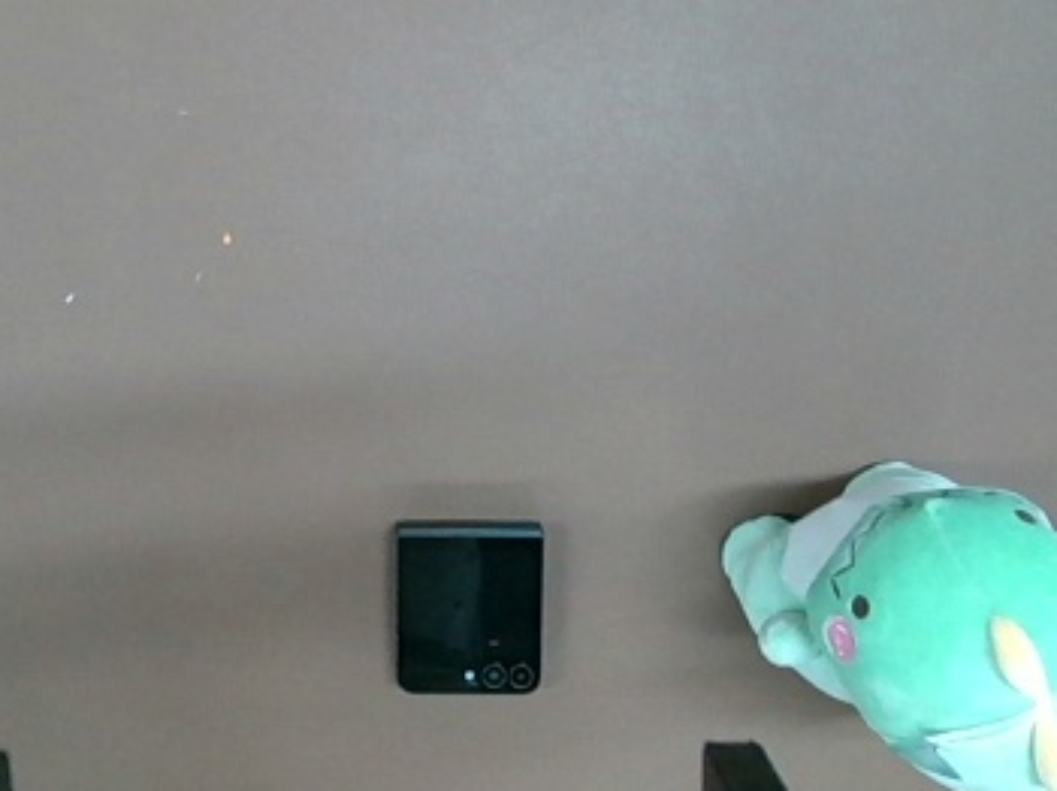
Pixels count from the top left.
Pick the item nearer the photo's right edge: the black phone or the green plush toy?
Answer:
the green plush toy
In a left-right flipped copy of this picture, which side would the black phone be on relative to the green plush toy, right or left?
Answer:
right
